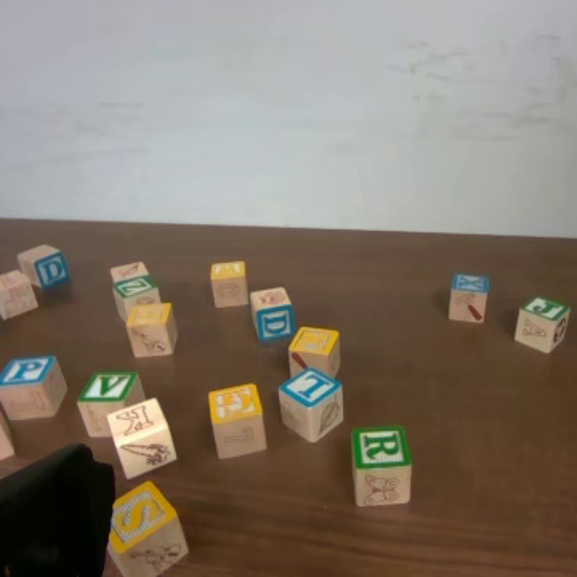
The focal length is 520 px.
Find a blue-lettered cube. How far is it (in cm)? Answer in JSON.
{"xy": [29, 387], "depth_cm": 34.5}
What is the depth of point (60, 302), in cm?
49.8
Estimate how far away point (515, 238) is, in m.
0.621
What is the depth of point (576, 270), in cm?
54.5
